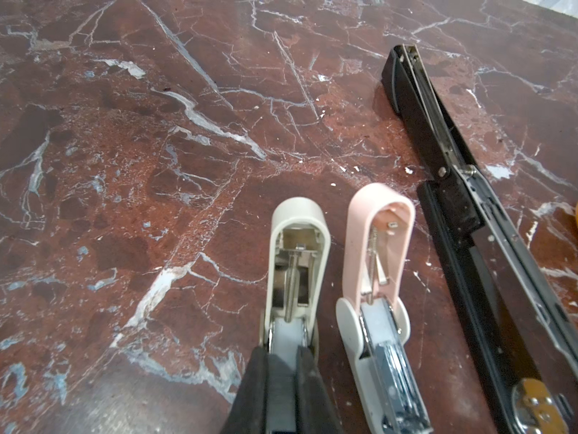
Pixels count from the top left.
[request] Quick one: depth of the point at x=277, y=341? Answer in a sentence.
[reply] The point at x=277, y=341 has a depth from the camera of 9.3 cm.
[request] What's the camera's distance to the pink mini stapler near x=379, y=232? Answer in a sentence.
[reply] The camera sees the pink mini stapler near x=379, y=232 at a depth of 11.0 cm.
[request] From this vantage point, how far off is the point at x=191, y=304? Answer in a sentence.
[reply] In camera coordinates, the point at x=191, y=304 has a depth of 13.6 cm.
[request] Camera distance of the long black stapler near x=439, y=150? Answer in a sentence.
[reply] The long black stapler near x=439, y=150 appears at a camera distance of 17.8 cm.
